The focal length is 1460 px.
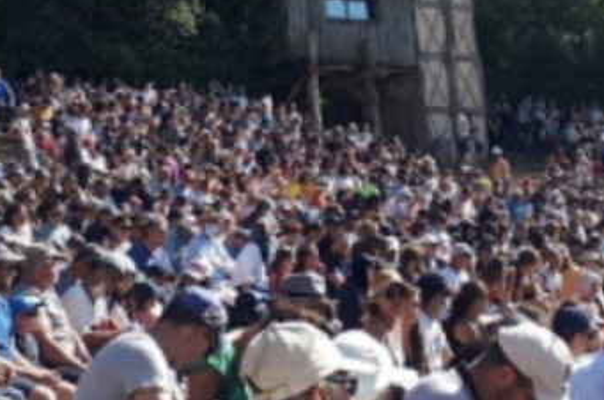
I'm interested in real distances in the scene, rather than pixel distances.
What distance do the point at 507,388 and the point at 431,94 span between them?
31443 mm

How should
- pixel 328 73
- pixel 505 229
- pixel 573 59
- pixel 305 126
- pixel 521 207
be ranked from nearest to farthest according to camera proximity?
1. pixel 505 229
2. pixel 521 207
3. pixel 305 126
4. pixel 328 73
5. pixel 573 59

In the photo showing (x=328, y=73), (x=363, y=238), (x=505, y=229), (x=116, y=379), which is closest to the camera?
(x=116, y=379)

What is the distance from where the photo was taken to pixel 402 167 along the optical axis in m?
26.8

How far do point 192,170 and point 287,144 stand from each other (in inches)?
176

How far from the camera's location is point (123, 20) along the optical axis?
105 feet

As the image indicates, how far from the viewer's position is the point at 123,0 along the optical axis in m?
31.9

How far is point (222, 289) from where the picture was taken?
12395mm

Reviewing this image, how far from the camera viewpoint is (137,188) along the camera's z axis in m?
18.4

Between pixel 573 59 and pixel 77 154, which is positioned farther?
pixel 573 59

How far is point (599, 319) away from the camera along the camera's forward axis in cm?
1309

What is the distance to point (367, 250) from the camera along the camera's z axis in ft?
44.2

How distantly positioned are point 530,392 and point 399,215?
636 inches

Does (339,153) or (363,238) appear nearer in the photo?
(363,238)

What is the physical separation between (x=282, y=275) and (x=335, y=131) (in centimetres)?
1575

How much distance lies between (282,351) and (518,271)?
1015cm

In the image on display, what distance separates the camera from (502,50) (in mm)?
41413

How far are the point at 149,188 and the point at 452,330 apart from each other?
10.4 meters

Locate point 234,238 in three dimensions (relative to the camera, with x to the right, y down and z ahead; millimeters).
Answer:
(-714, 404, 15642)

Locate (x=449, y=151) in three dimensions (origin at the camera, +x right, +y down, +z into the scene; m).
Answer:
(3.64, -1.21, 36.10)

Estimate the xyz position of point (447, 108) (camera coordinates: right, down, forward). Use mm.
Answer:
(3662, -2299, 36721)

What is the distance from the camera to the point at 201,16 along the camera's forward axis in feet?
108

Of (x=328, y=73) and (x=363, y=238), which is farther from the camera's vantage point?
(x=328, y=73)
